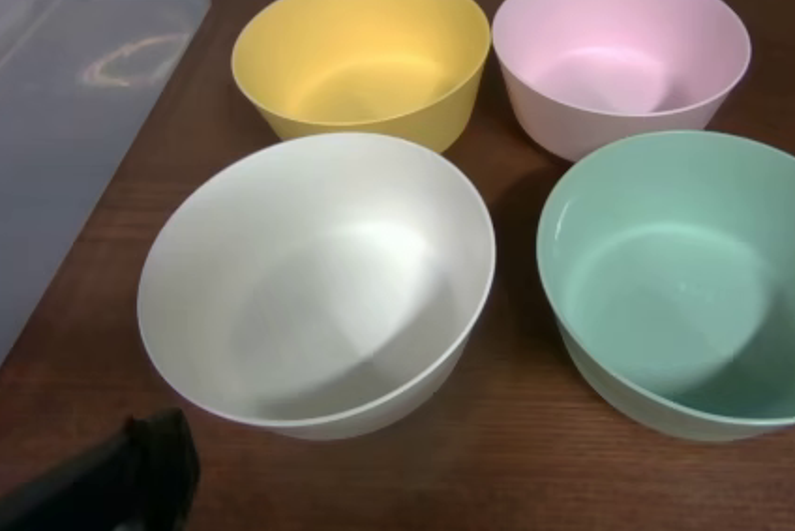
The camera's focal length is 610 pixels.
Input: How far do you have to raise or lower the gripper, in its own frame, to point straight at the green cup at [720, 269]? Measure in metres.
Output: Shift 0.054m down.
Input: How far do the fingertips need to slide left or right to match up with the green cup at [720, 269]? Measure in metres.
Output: Around 0.096m right.
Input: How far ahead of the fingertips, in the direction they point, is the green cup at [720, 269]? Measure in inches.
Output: 5.9in or so.
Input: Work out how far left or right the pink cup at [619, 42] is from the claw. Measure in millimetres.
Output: Roughly 72mm right.
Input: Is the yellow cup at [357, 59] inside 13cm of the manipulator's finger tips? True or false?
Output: false
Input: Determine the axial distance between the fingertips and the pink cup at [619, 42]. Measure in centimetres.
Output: About 27.7cm.
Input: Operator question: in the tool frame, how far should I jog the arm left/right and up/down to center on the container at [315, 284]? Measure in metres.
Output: Move the gripper 0.072m left and 0.059m down.
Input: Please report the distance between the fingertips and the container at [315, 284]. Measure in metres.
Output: It's 0.172m.
